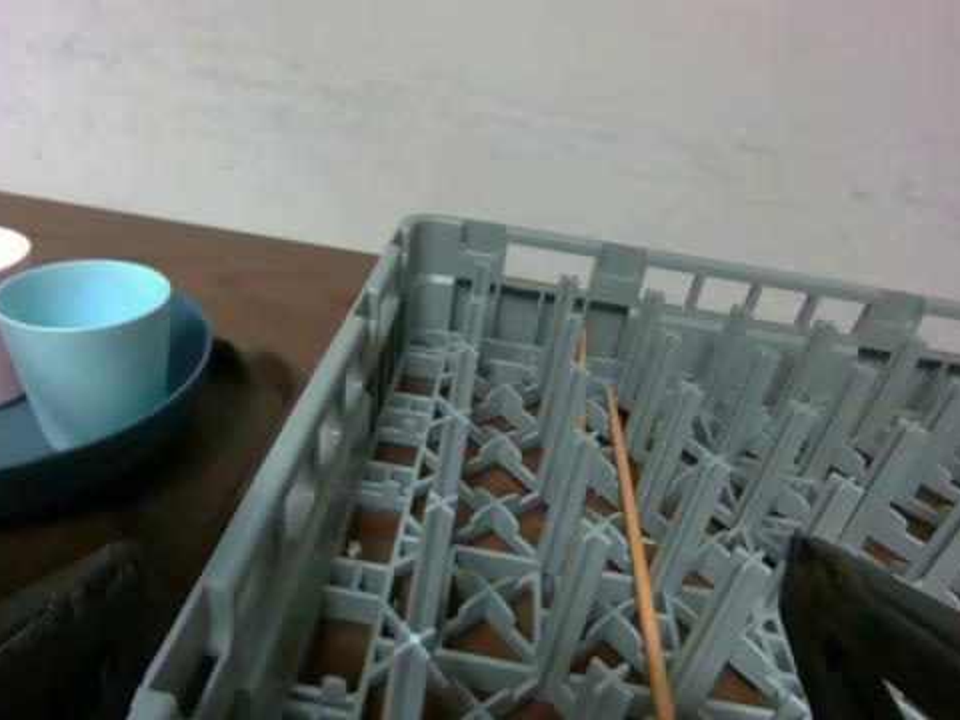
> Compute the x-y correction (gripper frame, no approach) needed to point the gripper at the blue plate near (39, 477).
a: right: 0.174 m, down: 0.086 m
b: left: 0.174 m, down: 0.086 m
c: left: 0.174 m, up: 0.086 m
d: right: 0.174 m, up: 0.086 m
b
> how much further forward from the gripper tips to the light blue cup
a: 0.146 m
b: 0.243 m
b
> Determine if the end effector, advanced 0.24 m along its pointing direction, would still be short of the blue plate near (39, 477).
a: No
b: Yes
a
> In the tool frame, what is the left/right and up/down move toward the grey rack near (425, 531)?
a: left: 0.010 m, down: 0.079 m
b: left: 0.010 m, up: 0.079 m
a
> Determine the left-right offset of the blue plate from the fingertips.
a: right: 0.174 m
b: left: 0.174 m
b
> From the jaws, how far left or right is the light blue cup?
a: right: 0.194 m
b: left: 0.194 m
b
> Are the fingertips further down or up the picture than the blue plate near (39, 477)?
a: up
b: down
b
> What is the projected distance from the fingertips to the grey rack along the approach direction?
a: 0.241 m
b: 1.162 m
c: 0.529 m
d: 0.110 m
d
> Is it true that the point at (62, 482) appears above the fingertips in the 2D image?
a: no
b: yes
b
